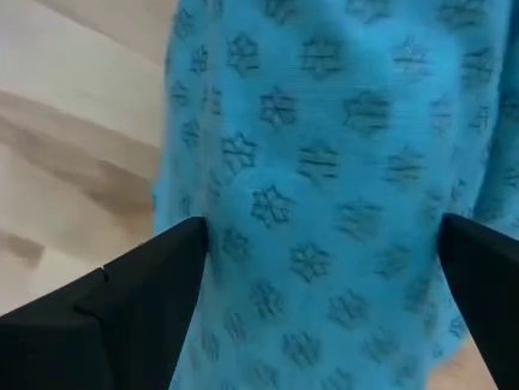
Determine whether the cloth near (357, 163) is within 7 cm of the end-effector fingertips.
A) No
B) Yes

B)

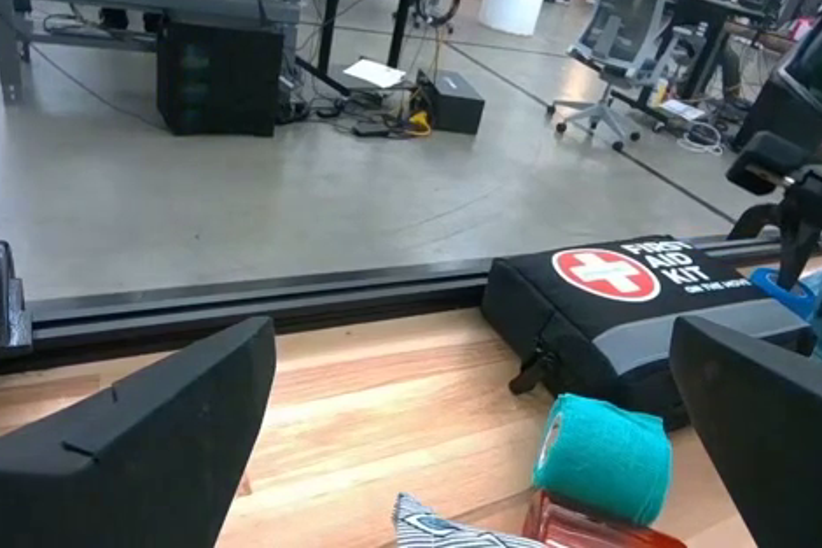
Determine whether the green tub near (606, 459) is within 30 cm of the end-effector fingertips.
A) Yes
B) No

A)

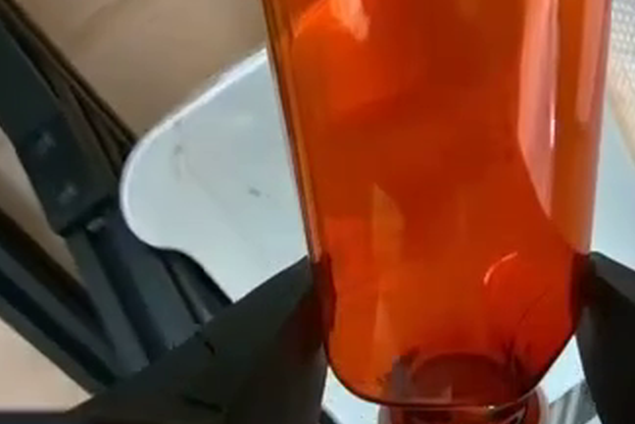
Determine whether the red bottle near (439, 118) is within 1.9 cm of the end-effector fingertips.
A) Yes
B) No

B)

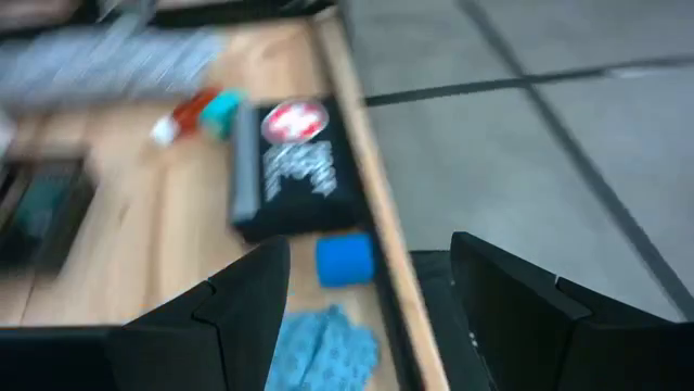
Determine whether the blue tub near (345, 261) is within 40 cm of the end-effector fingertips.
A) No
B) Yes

B)

